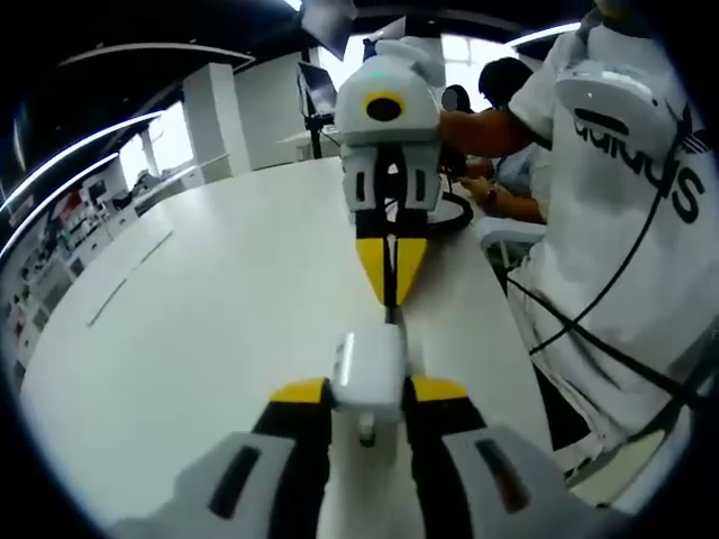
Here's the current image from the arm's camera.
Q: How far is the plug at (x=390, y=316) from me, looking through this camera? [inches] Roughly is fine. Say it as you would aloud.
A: Seven inches.
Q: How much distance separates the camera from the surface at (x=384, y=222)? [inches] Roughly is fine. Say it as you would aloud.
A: Seven inches.
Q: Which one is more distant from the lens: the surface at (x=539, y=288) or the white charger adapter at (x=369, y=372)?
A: The surface at (x=539, y=288).
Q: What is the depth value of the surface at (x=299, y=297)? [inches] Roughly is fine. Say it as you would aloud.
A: Eight inches.
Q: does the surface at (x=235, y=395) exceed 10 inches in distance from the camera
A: Nope.
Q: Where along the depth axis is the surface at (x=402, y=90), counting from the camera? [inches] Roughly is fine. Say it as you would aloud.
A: Five inches.
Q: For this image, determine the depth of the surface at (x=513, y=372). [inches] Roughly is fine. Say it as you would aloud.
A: Five inches.
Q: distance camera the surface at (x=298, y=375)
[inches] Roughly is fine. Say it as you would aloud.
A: Six inches.
